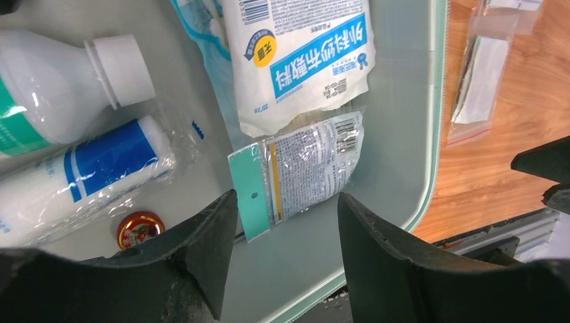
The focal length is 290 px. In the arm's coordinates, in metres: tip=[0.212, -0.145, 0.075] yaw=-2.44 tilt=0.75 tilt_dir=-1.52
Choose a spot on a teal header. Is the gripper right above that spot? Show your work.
Teal header: at (251, 191)
Where the gripper would land: (257, 174)
Gap right in the picture: about -0.003 m
Gap up in the picture: about -0.012 m
Picture right, in the arm's axes = (cos(yaw), sin(yaw)) = (cos(-2.44), sin(-2.44)) = (-0.764, -0.645)
Picture up, in the arm's axes = (-sin(yaw), cos(yaw)) = (0.645, -0.764)
Move = gap right * picture right + gap up * picture up = -0.003 * (-0.764, -0.645) + (-0.012) * (0.645, -0.764) = (-0.005, 0.011) m
Target = tip + move = (0.212, -0.145) + (-0.005, 0.011) = (0.207, -0.134) m
Distance to move = sqrt((-0.005)^2 + 0.011^2) = 0.012 m
Lined up (within 0.02 m)? 0.012 < 0.02, so yes
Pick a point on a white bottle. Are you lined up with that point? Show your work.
White bottle: at (60, 74)
Where the gripper would land: (257, 174)
Gap right in the picture: about -0.087 m
Gap up in the picture: about 0.060 m
Picture right, in the arm's axes = (cos(yaw), sin(yaw)) = (cos(-2.44), sin(-2.44)) = (-0.764, -0.645)
Picture up, in the arm's axes = (-sin(yaw), cos(yaw)) = (0.645, -0.764)
Move = gap right * picture right + gap up * picture up = -0.087 * (-0.764, -0.645) + 0.060 * (0.645, -0.764) = (0.105, 0.010) m
Target = tip + move = (0.212, -0.145) + (0.105, 0.010) = (0.317, -0.135) m
Distance to move = sqrt(0.105^2 + 0.010^2) = 0.105 m
Lined up (within 0.02 m)? 0.105 >= 0.02, so no
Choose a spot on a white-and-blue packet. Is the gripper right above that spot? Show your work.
White-and-blue packet: at (302, 60)
Where the gripper would land: (257, 174)
Gap right in the picture: about 0.019 m
Gap up in the picture: about 0.067 m
Picture right, in the arm's axes = (cos(yaw), sin(yaw)) = (cos(-2.44), sin(-2.44)) = (-0.764, -0.645)
Picture up, in the arm's axes = (-sin(yaw), cos(yaw)) = (0.645, -0.764)
Move = gap right * picture right + gap up * picture up = 0.019 * (-0.764, -0.645) + 0.067 * (0.645, -0.764) = (0.029, -0.063) m
Target = tip + move = (0.212, -0.145) + (0.029, -0.063) = (0.241, -0.208) m
Distance to move = sqrt(0.029^2 + (-0.063)^2) = 0.069 m
Lined up (within 0.02 m)? 0.069 >= 0.02, so no
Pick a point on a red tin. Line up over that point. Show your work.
Red tin: at (140, 229)
Where the gripper would land: (257, 174)
Gap right in the picture: about -0.069 m
Gap up in the picture: about -0.027 m
Picture right, in the arm's axes = (cos(yaw), sin(yaw)) = (cos(-2.44), sin(-2.44)) = (-0.764, -0.645)
Picture up, in the arm's axes = (-sin(yaw), cos(yaw)) = (0.645, -0.764)
Move = gap right * picture right + gap up * picture up = -0.069 * (-0.764, -0.645) + (-0.027) * (0.645, -0.764) = (0.035, 0.065) m
Target = tip + move = (0.212, -0.145) + (0.035, 0.065) = (0.247, -0.080) m
Distance to move = sqrt(0.035^2 + 0.065^2) = 0.074 m
Lined up before moving (within 0.02 m)? 0.074 >= 0.02, so no
